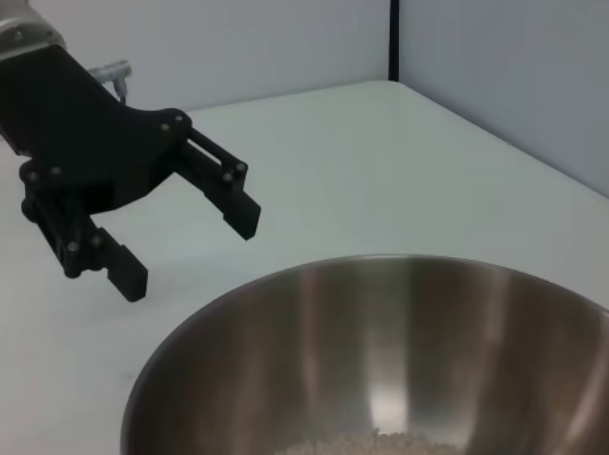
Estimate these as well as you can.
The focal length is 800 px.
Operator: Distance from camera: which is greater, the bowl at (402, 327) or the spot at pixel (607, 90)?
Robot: The spot at pixel (607, 90).
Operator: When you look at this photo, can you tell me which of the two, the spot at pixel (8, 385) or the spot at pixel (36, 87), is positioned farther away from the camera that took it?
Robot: The spot at pixel (8, 385).
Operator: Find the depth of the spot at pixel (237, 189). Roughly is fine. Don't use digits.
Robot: Forty centimetres.
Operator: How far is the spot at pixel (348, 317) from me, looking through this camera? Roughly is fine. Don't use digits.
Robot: Forty-two centimetres.
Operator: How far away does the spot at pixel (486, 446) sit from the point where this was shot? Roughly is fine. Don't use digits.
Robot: Thirty-nine centimetres.
